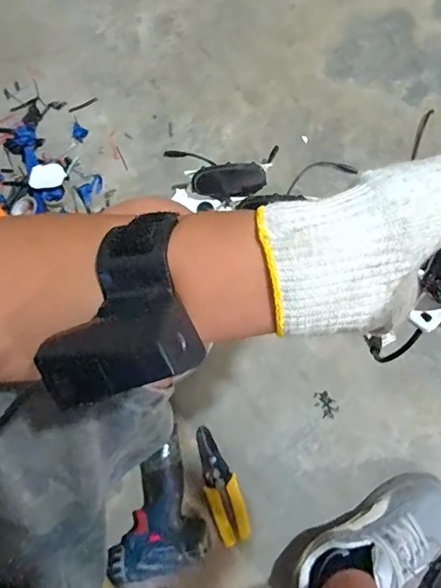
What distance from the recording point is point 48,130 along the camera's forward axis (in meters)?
0.89

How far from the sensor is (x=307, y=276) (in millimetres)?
210

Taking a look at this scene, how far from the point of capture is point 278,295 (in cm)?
21.7

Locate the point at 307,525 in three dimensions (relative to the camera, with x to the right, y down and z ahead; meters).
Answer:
(0.140, 0.341, 0.764)

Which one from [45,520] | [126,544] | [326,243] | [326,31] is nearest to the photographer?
[326,243]

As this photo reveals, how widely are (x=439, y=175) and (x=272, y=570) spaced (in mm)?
719

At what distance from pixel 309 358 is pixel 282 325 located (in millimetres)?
609

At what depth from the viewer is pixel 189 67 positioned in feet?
3.11

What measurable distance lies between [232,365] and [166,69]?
24.75 inches

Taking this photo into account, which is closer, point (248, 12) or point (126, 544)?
point (126, 544)

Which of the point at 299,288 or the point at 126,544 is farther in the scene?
the point at 126,544

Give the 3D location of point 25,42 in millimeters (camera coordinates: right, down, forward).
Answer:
(-427, -561, 1012)

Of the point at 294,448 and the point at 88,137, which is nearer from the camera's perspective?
the point at 294,448

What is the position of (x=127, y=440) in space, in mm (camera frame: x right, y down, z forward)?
(-68, 108, 399)

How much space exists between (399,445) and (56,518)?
54.6cm

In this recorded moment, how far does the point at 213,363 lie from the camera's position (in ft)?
2.75

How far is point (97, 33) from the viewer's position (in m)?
1.01

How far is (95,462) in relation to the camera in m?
0.39

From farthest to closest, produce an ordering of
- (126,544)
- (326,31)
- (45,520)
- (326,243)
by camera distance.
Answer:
(326,31), (126,544), (45,520), (326,243)

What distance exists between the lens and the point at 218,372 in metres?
0.83

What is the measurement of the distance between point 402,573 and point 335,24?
95.3 centimetres

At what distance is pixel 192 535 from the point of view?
2.435 feet

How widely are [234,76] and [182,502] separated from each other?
0.78 meters
